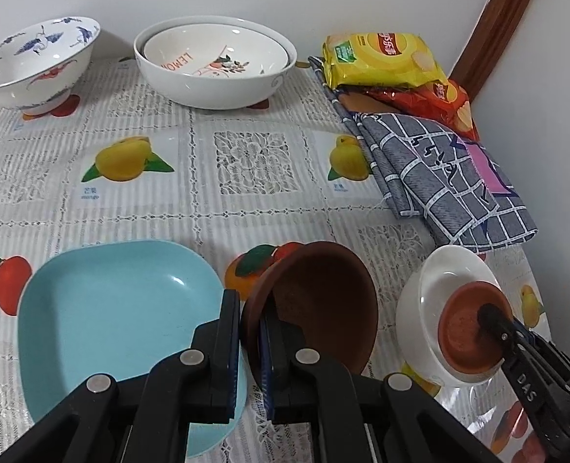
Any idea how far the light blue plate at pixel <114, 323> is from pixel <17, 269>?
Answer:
108 mm
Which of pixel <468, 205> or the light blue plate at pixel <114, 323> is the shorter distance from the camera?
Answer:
the light blue plate at pixel <114, 323>
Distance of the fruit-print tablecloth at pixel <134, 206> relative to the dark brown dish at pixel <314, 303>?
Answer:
183 mm
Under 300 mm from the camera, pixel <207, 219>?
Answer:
yes
